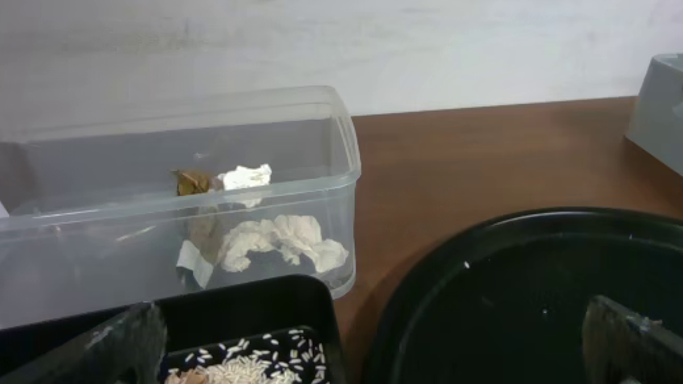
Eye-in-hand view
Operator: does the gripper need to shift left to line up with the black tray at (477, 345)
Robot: no
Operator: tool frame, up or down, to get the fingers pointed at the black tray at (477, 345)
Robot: You'd move down.
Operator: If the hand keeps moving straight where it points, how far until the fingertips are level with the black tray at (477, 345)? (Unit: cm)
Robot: About 13.3 cm along the axis.
